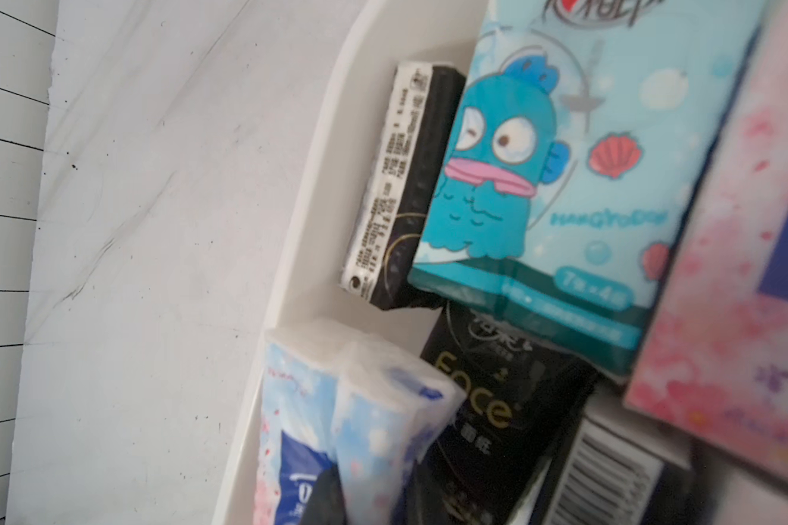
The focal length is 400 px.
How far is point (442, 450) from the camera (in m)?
0.119
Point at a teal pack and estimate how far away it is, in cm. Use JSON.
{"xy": [591, 152], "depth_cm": 8.0}
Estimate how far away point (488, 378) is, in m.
0.113
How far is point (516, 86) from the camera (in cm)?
8.9
